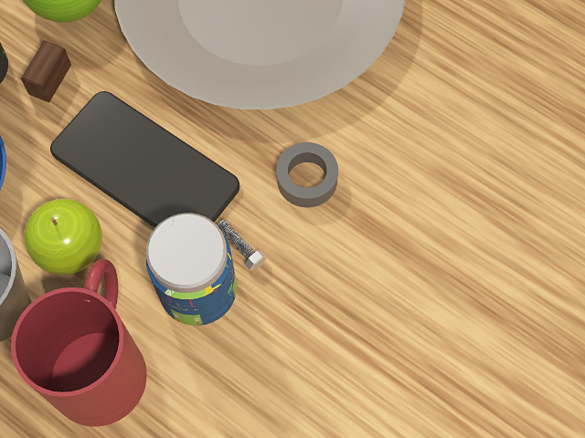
Prompt: If you measured from the camera, would the phone located at column 142, row 162 or the jar located at column 191, row 268 be closer?
Response: jar

Prompt: If I'm looking through this camera, how far away is the block located at column 46, row 71 (centimetres)? No need to be exact. Number only.
Response: 84

Prompt: Not the pixel distance, the real one: how far is the jar located at column 191, row 268 from the phone located at column 142, row 162 (centimetres)? No need to be exact. Number only.
Response: 16

Prompt: How far does the camera sit from the spot at column 374, row 9 (centimetres)? No need to be exact. Number only.
Response: 88

Prompt: If I drew a straight line from the block located at column 46, row 71 to the spot at column 374, row 9, how long would it be (centimetres)? No need to be exact. Number only.
Response: 29

Prompt: In this picture, how far from the camera is the spot at column 189, row 26 (centimetres)? No need to be exact. Number only.
Response: 89

Prompt: Straight-line distance, the spot at column 189, row 26 to the spot at column 353, row 20 (centimetres)? No need to be exact. Number only.
Response: 15

Prompt: The spot at column 90, row 312 and the spot at column 305, row 130: distance (centimetres)? No need to be exact. Number only.
Response: 25

